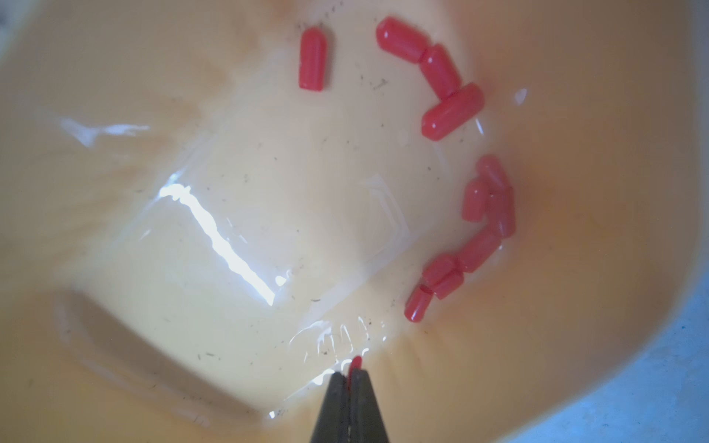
depth at the spot at pixel (x=114, y=294) - 5 inches
farther one between the spot at pixel (x=212, y=296) and the spot at pixel (x=346, y=349) - the spot at pixel (x=346, y=349)
the spot at pixel (x=339, y=325) depth value - 6 inches
d(the spot at pixel (x=114, y=294), the spot at pixel (x=339, y=325)) - 4 inches
depth reading for the spot at pixel (x=378, y=288) - 5 inches
